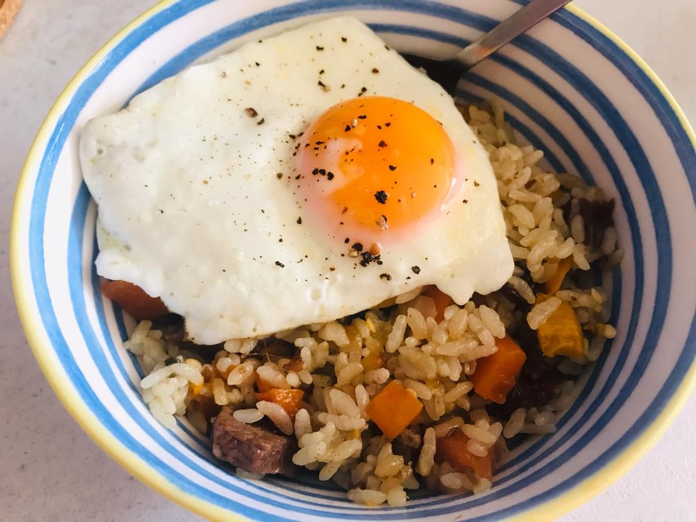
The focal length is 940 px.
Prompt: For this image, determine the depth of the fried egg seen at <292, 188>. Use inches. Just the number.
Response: 9.6

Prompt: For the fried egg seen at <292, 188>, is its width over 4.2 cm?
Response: Yes.

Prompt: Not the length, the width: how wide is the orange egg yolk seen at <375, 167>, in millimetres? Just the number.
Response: 41

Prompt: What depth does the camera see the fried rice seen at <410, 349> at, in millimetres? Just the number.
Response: 241

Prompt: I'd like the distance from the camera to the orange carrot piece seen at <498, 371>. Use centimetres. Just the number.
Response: 24.2

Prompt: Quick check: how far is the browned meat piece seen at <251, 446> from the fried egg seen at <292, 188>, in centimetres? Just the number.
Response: 6.7

